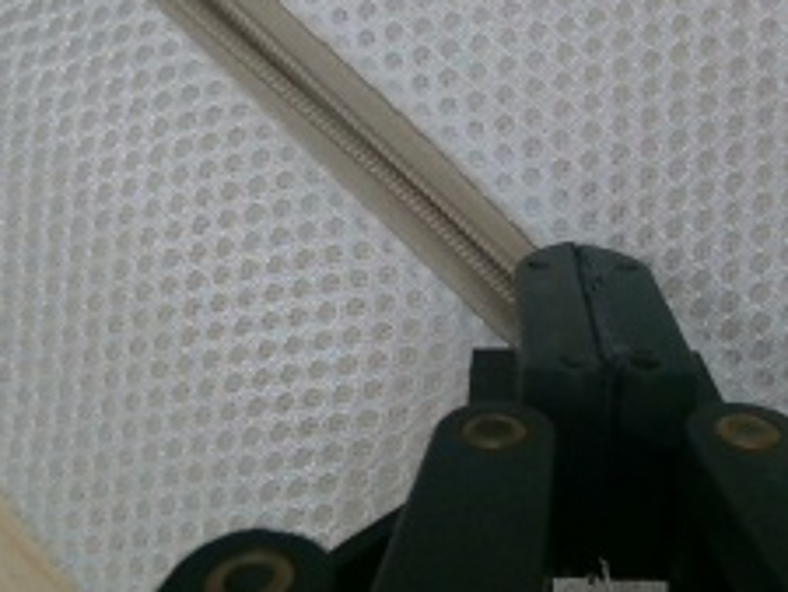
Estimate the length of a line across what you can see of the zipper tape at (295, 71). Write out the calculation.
True size ≈ 1.4 cm
Opposite edges: (253, 95), (313, 31)
Size in the image = √((313 - 253)² + (95 - 31)²) = 88 px
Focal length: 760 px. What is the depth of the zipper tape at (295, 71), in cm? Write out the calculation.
Depth = focal length · true size / size in the image = 760 · 1.4 / 88 = 12.1 cm
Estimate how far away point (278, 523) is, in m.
0.118
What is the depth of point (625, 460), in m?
0.075
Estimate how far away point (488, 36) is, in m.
0.118
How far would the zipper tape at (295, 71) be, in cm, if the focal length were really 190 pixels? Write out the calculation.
Depth = focal length · true size / size in the image = 190 · 1.4 / 88 = 3.0 cm
